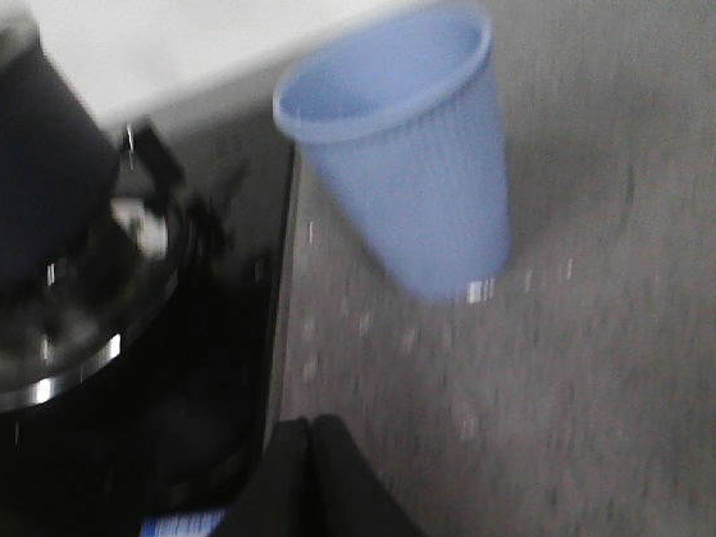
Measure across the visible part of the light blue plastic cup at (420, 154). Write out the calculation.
True size ≈ 7.1 cm
Endpoints: (311, 167), (505, 145)
Size in pixels = sqrt((505 - 311)^2 + (167 - 145)^2) = 195 px
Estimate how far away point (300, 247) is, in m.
0.34
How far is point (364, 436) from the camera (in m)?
0.24
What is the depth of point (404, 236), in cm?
24.4
